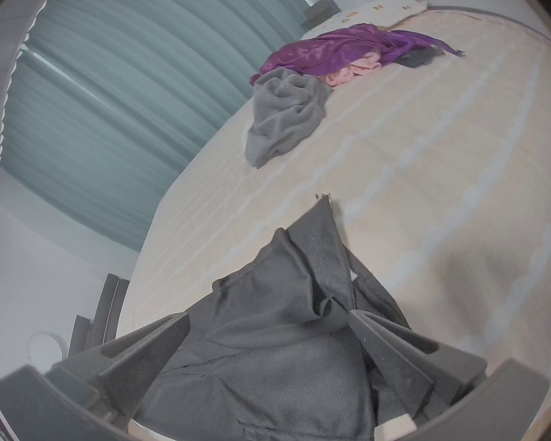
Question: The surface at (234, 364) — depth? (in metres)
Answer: 0.144

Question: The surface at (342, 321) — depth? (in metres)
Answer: 0.110

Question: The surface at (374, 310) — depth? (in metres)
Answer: 0.110

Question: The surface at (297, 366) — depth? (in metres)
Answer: 0.111

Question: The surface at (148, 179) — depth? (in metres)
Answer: 1.512

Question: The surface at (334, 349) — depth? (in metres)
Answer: 0.102

